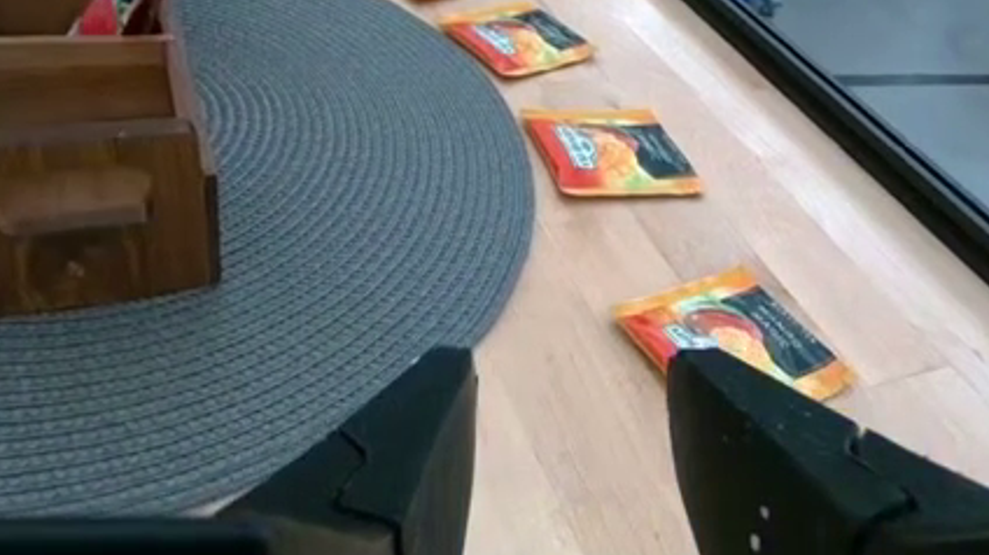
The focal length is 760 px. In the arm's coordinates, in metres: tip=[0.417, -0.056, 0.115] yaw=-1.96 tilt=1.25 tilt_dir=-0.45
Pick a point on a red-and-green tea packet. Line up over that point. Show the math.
Red-and-green tea packet: at (523, 43)
Spot straight below the gripper: below the image
Offset right in the image ≈ 0.021 m
Offset up in the image ≈ 0.328 m
Image right, in the arm's axes = (cos(yaw), sin(yaw)) = (cos(-1.96), sin(-1.96)) = (-0.379, -0.925)
Image up, in the arm's axes = (-sin(yaw), cos(yaw)) = (0.925, -0.379)
Move = offset right × image right + offset up × image up = 0.021 × (-0.379, -0.925) + 0.328 × (0.925, -0.379) = (0.295, -0.144) m
Target = tip + move = (0.417, -0.056) + (0.295, -0.144) = (0.712, -0.200) m
Distance to move = √(0.295² + (-0.144)²) = 0.328 m
Lined up before the move (within 0.02 m)? 0.328 ≥ 0.02, so no
